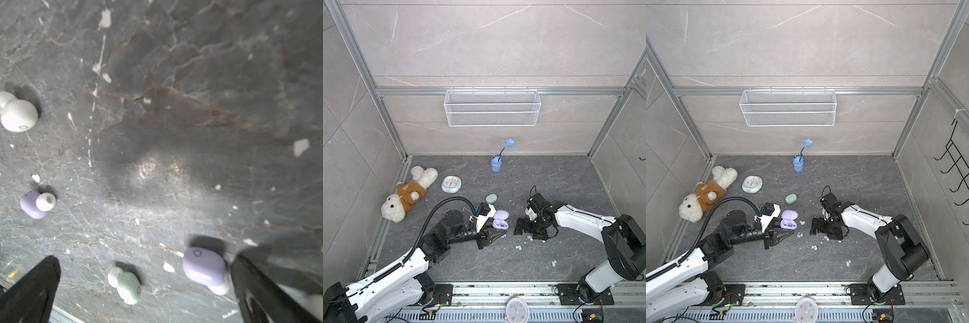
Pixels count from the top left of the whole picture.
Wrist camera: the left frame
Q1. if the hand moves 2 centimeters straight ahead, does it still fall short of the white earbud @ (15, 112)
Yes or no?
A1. Yes.

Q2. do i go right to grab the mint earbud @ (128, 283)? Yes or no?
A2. No.

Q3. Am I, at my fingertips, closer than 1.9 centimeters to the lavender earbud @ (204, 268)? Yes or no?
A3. No.

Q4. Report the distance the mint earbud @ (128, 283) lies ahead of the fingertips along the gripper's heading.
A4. ~1.7 centimeters.

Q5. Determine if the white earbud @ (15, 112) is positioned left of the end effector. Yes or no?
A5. Yes.

